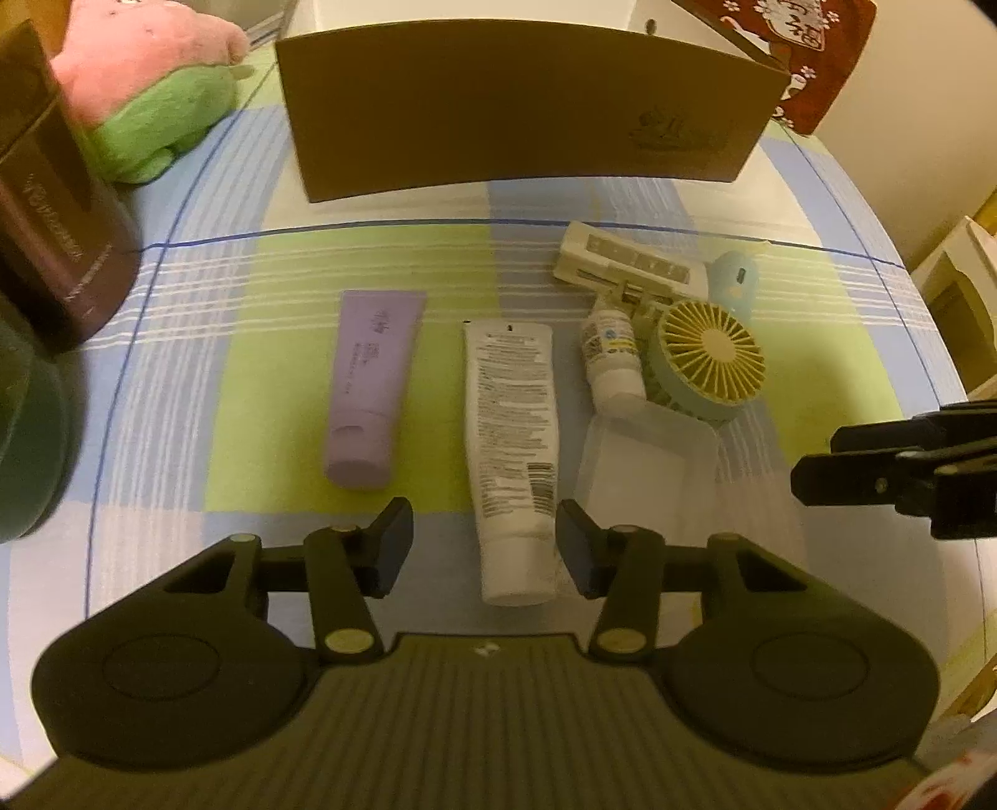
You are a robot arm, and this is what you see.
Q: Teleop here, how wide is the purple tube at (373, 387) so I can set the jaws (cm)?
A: around 3.3 cm
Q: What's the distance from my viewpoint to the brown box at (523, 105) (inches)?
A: around 9.3 in
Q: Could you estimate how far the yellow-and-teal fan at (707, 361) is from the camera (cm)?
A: around 20.3 cm
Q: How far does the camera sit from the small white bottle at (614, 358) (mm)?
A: around 209 mm
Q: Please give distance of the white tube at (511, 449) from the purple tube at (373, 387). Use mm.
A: around 64 mm
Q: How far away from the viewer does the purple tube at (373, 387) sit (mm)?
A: around 195 mm
